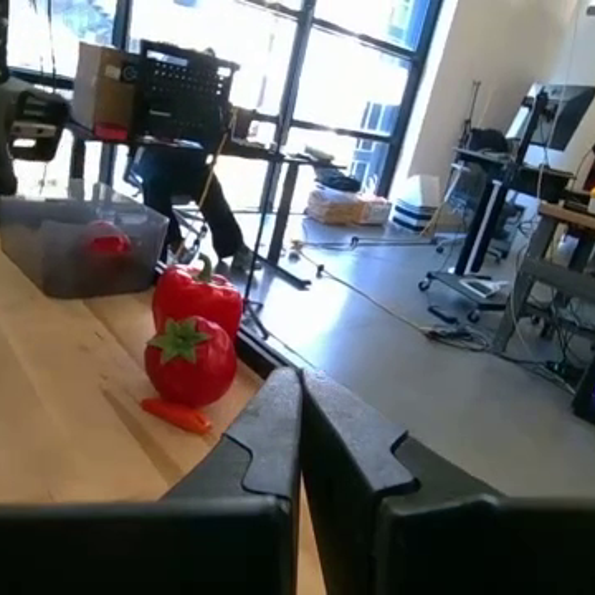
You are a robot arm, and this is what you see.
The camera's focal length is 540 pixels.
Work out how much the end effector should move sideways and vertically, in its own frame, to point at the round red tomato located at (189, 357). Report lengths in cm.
6.0 centimeters to the left, 11.8 centimeters down.
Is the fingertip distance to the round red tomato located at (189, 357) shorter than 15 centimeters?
No.
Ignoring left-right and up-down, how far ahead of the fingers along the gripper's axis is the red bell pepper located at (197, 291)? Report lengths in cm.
32.4 centimeters.
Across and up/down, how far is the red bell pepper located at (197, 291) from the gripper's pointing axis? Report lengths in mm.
61 millimeters to the left, 95 millimeters down.
